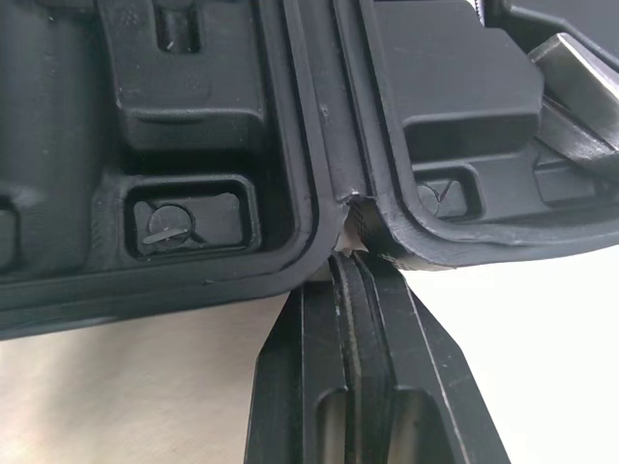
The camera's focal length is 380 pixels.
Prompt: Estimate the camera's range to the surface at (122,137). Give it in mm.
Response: approximately 72 mm

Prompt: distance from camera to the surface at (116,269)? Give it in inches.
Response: approximately 2.7 in

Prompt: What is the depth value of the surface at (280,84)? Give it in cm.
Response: approximately 7.4 cm

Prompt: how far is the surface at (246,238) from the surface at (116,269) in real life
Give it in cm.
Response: approximately 2.5 cm

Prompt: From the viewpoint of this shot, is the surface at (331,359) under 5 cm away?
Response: no

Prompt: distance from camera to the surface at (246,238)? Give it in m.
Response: approximately 0.081 m

